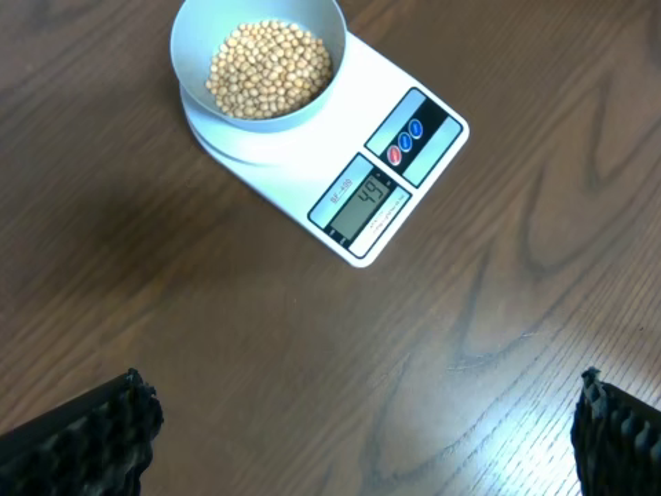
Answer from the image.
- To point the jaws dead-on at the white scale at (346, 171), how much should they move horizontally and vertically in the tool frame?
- left: 1.8 centimeters / down: 3.0 centimeters
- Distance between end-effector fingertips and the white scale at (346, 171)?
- 27.6 centimeters
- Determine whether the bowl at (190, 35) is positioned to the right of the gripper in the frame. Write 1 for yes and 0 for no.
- 0
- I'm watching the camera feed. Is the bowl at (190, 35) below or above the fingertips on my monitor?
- above
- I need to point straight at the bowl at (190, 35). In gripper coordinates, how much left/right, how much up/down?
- left: 12.7 centimeters / up: 6.9 centimeters
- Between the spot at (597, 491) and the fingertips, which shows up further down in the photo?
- the spot at (597, 491)
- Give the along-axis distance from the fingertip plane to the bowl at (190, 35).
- 27.8 centimeters
